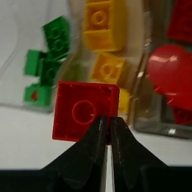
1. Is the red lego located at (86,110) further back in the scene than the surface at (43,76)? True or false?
False.
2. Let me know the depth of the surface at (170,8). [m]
Approx. 0.284 m.
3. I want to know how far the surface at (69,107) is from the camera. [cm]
Approx. 15.8 cm.
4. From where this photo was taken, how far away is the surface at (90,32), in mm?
Approx. 292 mm.
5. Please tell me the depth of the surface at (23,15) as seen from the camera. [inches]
Approx. 15.6 in.
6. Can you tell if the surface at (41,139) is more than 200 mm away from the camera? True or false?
True.
